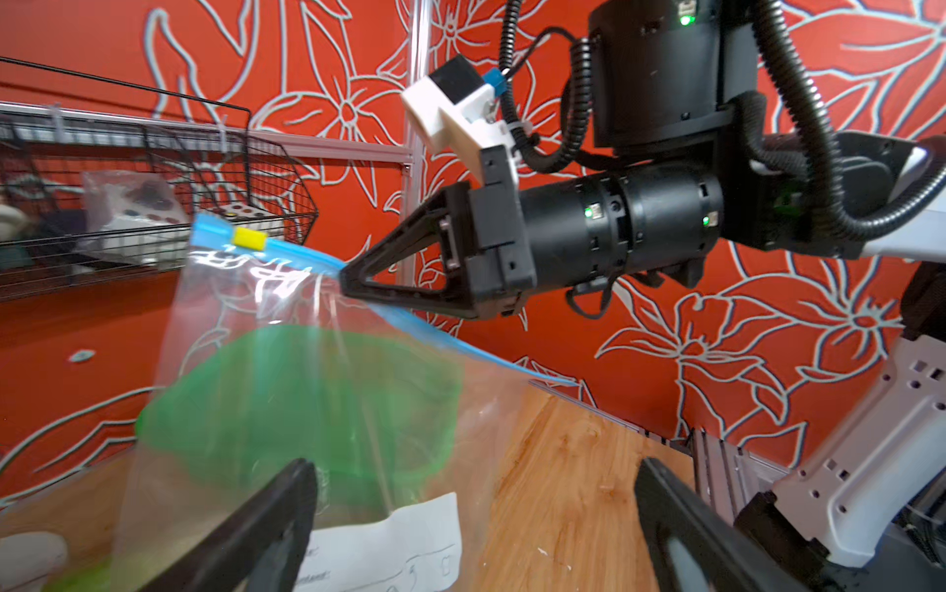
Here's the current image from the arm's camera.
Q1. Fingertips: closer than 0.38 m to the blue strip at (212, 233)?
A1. Yes.

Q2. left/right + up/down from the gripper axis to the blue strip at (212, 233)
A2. 0.130 m left, 0.037 m up.

